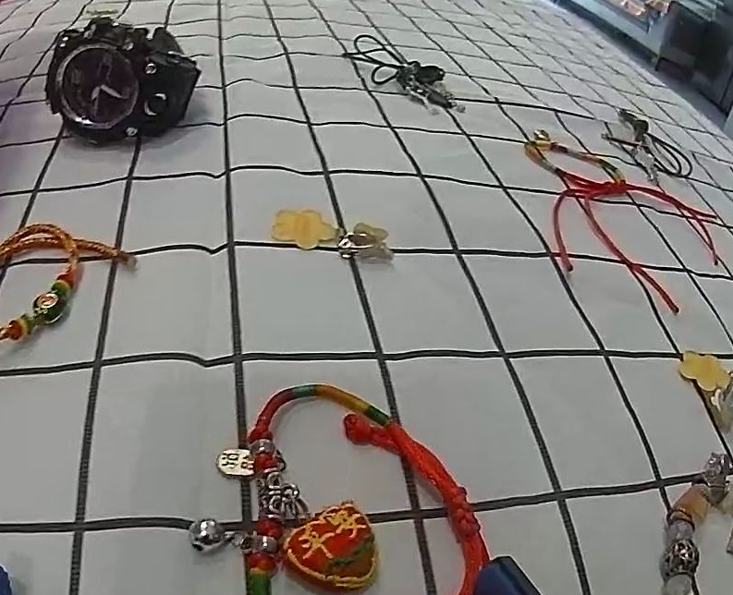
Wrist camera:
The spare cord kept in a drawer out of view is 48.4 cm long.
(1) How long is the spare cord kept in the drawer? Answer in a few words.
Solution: 48.4 cm
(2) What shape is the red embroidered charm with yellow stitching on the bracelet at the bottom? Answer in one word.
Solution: Heart
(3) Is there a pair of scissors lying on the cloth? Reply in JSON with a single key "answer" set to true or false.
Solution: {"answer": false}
(4) Length of the straight line joining point <507, 98> and point <556, 458> (inches)?
Solution: ~9.9 inches.
(5) Work out how far the checked tablecloth @ <151, 324> is from point <350, 589>. (in inches)
Solution: ~3.6 inches.
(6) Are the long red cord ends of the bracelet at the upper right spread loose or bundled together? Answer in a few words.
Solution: Spread loose
(7) Estimate the distance from the camera to the checked tablecloth @ <151, 324>. (in inches)
Solution: ~5.9 inches.
